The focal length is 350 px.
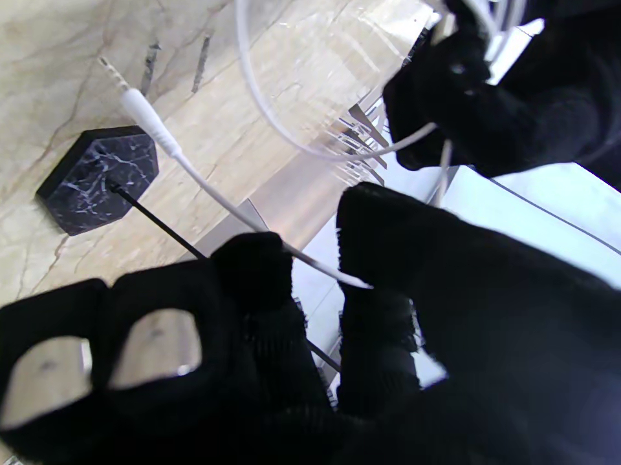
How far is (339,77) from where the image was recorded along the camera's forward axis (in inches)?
23.65

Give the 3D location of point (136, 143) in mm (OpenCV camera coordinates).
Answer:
(-127, -65, 246)

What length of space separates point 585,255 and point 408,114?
107.7cm

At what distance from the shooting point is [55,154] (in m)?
0.208

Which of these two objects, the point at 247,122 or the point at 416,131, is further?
the point at 247,122

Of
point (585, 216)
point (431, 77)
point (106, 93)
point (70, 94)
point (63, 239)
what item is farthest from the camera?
point (585, 216)

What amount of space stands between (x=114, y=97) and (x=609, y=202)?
55.96 inches

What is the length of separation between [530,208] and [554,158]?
3.488ft

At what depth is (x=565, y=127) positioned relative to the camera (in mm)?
124

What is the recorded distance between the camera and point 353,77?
672mm

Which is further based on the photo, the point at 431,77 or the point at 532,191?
the point at 532,191

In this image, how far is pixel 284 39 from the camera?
357 millimetres

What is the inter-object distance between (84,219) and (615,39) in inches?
11.98

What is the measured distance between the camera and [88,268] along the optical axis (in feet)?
1.061

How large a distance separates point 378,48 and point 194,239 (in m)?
0.503

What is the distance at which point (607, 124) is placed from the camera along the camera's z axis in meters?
0.132

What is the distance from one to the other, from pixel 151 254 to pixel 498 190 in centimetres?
97.9

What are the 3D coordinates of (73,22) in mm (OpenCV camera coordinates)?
(-119, -106, 166)

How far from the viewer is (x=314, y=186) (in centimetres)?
76.3

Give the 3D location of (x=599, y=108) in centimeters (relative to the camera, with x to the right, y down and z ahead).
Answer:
(10.0, -4.3, 13.1)

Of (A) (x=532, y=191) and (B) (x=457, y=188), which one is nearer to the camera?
(B) (x=457, y=188)

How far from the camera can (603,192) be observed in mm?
1200

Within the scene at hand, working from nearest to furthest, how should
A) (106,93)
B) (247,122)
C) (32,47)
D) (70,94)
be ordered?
(32,47), (70,94), (106,93), (247,122)
